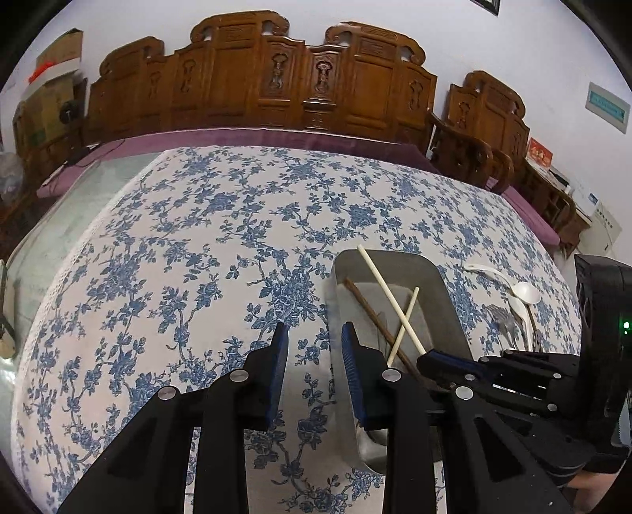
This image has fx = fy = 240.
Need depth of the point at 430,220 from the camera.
Approximately 42.0 cm

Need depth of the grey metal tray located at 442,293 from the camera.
Approximately 23.5 cm

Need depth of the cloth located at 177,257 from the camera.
Approximately 27.8 cm

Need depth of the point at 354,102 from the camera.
Approximately 98.7 cm

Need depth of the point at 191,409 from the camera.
Approximately 6.8 cm

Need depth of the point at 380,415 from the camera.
Approximately 6.7 cm

